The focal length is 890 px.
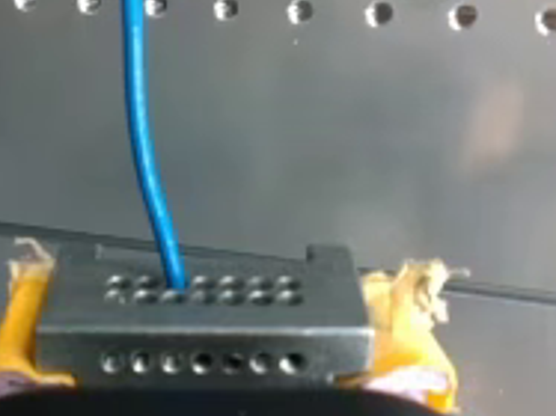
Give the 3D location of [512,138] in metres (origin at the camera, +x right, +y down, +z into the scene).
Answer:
(0.058, -0.017, 0.230)

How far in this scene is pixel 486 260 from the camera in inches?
9.42

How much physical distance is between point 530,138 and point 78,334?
15.2cm

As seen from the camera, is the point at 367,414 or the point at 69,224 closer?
the point at 367,414

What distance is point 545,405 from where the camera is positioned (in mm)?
244

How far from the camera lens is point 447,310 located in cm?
24.5

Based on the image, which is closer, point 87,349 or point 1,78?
point 87,349

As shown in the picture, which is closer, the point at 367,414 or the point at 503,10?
the point at 367,414

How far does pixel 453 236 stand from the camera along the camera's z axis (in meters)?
0.24

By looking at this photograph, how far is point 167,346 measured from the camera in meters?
0.11

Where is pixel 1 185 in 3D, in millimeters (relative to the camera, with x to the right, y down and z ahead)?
(-86, -7, 274)

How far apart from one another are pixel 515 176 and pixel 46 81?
134 millimetres

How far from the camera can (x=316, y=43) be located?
237 mm

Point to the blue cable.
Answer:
(141, 69)

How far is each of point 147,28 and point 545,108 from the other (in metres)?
0.11

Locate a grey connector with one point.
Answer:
(197, 304)

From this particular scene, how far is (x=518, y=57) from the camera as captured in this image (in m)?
0.23

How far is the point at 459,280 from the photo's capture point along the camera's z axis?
0.24 meters
